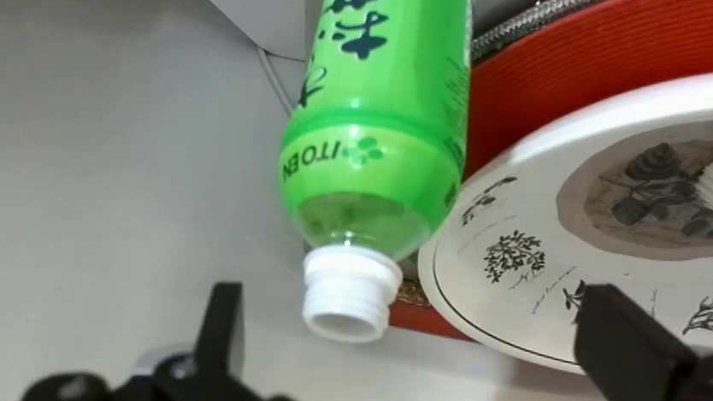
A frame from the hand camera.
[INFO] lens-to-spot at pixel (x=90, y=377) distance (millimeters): 107
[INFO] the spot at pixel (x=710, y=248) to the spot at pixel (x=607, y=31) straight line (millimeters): 220
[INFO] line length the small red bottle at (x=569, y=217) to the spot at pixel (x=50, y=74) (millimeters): not in the image
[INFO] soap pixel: no soap in this image
